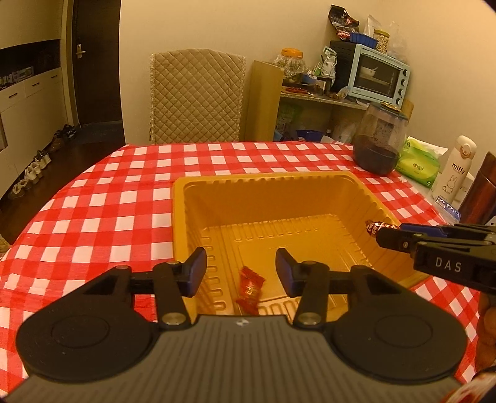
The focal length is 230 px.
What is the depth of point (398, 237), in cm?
15.9
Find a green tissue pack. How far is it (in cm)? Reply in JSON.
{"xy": [418, 164], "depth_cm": 49.1}
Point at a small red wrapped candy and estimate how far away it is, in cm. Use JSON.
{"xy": [250, 290], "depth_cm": 23.2}
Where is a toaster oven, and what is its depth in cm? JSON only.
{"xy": [381, 74], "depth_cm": 98.7}
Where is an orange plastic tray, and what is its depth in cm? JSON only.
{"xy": [263, 178], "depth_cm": 30.1}
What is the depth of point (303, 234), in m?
0.31
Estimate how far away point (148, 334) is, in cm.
5.0
